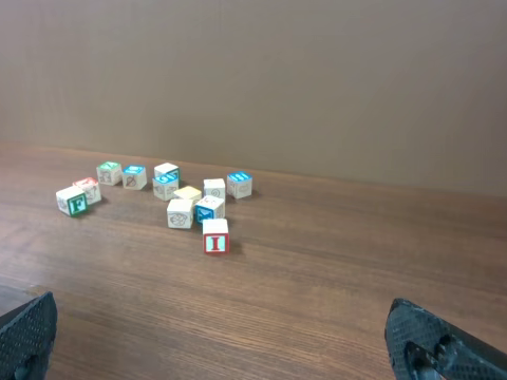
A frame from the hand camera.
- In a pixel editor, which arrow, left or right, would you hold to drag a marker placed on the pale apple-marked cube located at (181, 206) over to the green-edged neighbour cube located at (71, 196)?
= left
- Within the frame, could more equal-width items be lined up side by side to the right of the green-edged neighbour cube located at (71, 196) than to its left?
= yes
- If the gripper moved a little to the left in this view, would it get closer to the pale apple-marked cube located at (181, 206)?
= yes
